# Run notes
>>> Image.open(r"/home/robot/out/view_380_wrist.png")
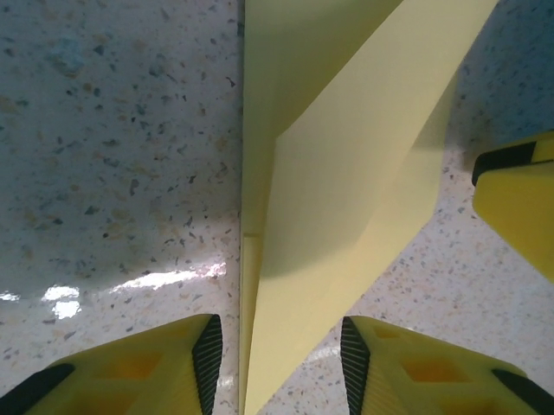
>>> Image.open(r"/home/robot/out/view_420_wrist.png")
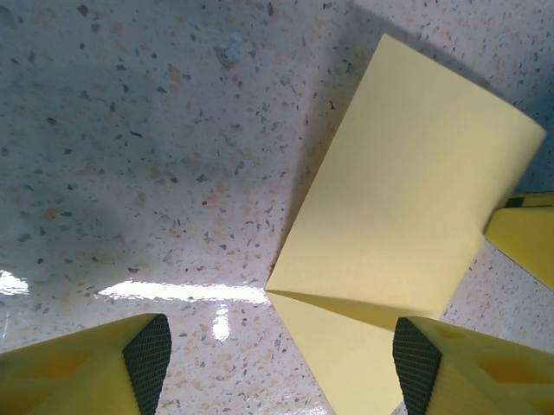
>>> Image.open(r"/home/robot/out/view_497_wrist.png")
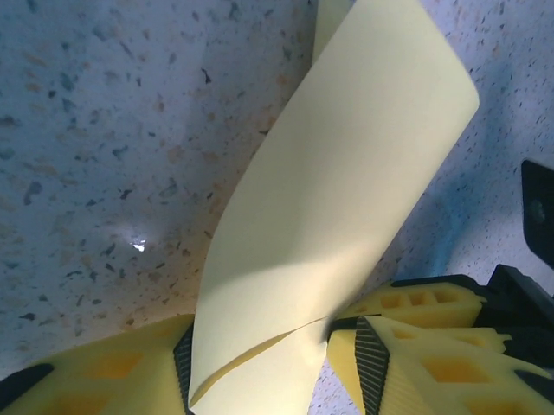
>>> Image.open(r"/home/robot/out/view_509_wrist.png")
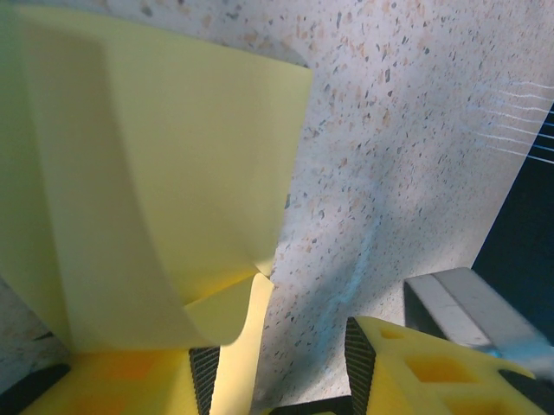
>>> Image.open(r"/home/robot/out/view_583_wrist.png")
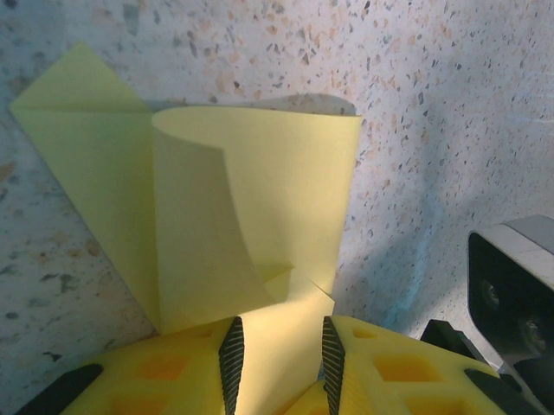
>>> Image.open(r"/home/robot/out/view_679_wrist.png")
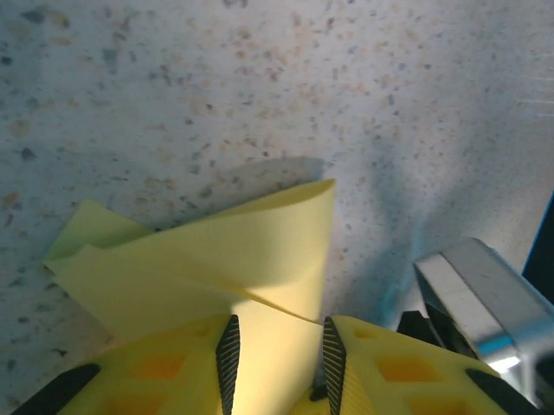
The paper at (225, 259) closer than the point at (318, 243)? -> Yes
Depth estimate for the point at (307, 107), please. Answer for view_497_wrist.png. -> 9.2 centimeters
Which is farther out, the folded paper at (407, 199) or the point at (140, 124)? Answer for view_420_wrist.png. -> The folded paper at (407, 199)
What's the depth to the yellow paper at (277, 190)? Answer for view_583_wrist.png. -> 8.5 centimeters
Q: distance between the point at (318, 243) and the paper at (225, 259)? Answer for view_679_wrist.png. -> 3.9 centimeters
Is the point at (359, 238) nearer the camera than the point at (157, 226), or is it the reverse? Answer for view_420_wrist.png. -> The point at (157, 226)
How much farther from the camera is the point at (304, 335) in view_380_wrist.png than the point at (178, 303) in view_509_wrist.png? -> 7.2 centimeters
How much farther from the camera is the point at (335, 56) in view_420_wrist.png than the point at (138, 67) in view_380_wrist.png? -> 3.1 centimeters
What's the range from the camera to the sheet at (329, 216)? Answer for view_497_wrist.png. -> 11.2 centimeters
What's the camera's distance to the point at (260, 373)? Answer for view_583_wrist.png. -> 10.7 centimeters
